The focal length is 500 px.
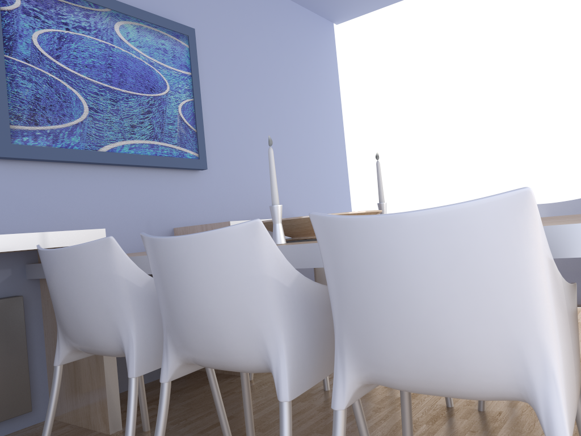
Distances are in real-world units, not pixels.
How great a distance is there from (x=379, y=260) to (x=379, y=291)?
0.21 feet

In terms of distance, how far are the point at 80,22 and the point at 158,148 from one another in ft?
2.44

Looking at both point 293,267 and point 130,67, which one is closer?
point 293,267

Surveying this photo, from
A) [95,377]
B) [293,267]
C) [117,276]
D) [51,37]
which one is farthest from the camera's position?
[51,37]

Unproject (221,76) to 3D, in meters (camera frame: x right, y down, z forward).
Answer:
(-0.48, -0.98, 3.47)

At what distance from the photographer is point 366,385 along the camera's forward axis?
1.10 meters

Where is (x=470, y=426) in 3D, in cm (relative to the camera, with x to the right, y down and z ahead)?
(64, 75, 181)

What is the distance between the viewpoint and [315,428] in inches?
75.2

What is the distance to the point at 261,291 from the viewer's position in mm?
1181

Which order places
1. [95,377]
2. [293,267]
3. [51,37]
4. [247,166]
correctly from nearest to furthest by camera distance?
[293,267] → [95,377] → [51,37] → [247,166]

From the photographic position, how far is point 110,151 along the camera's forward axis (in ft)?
8.61

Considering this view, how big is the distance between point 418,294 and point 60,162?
2081mm

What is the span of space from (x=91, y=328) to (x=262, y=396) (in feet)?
3.41

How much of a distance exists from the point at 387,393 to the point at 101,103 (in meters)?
2.00

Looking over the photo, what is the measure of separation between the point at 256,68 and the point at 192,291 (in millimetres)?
2868

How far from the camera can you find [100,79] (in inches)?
103

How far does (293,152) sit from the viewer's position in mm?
4075

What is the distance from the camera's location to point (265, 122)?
382cm

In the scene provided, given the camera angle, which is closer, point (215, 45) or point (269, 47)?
point (215, 45)

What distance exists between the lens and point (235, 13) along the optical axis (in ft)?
12.0

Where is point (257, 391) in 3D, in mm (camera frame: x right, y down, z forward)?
(-158, 838, 2433)

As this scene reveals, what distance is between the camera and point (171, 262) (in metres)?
1.27

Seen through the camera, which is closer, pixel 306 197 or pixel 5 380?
pixel 5 380
